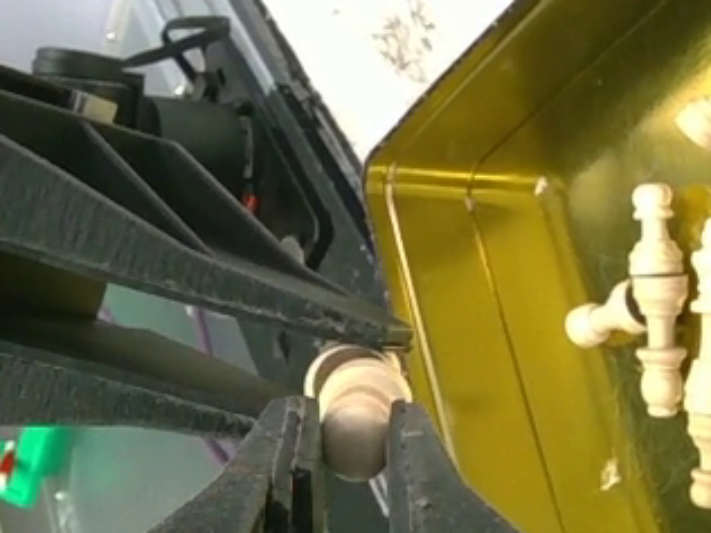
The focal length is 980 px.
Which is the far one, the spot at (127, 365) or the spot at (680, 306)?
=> the spot at (680, 306)
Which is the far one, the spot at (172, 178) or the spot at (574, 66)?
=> the spot at (574, 66)
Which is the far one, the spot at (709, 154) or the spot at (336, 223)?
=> the spot at (336, 223)
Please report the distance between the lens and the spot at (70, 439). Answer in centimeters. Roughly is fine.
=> 89 centimetres
